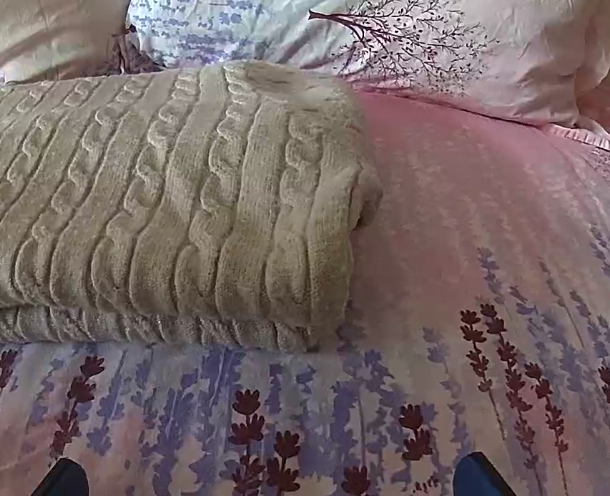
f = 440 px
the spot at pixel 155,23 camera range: 0.302 metres
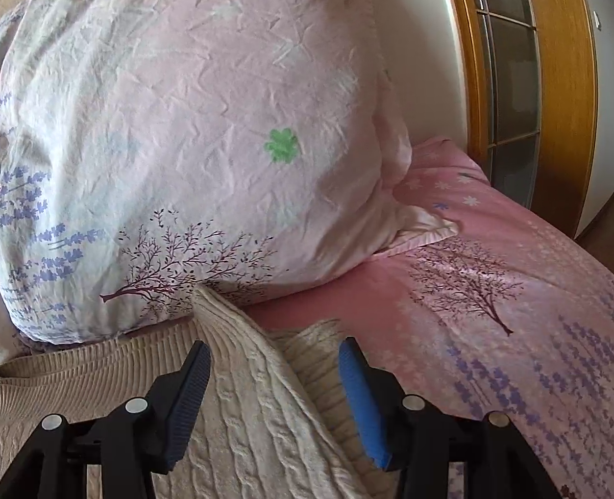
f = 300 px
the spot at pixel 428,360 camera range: 0.185 metres
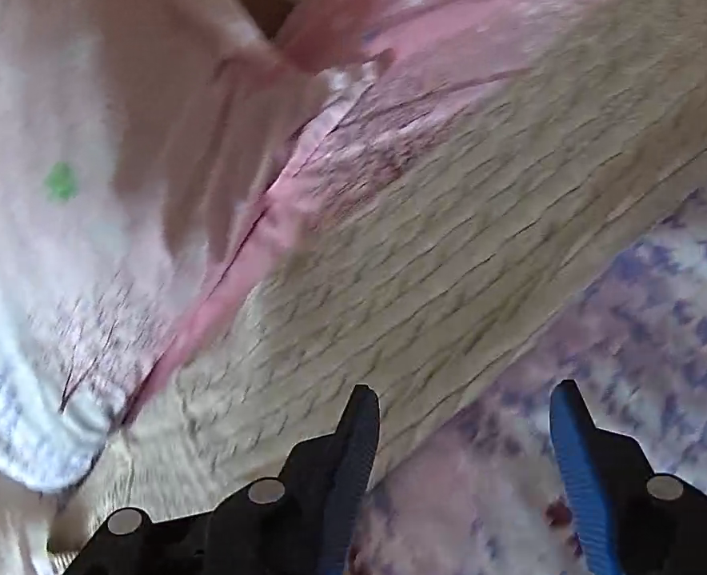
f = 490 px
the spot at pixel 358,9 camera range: 0.347 metres
